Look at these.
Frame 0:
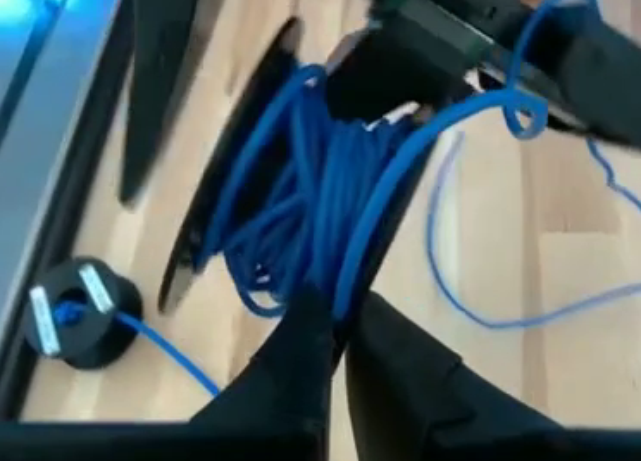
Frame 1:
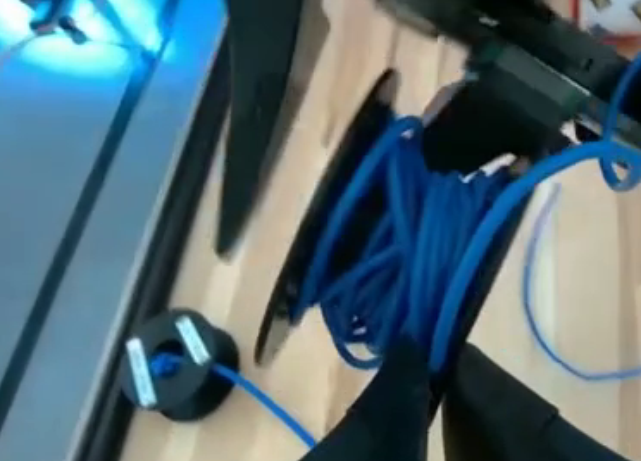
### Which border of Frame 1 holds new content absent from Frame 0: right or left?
left

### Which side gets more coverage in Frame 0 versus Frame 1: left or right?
right

